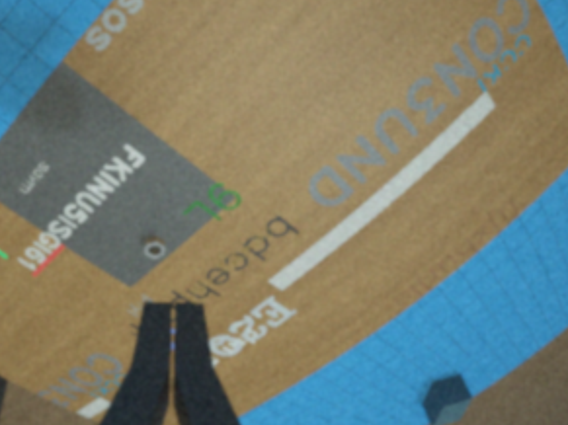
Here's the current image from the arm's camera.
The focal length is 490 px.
the nut at [155, 242]-to-block at [446, 400] depth gap	13.5 cm.
the spot at [328, 229]-to-spot at [102, 381] depth gap	4.2 cm.
the spot at [334, 26]-to-spot at [471, 82] depth gap	3.2 cm.
range to the spot at [77, 75]	18.3 cm.
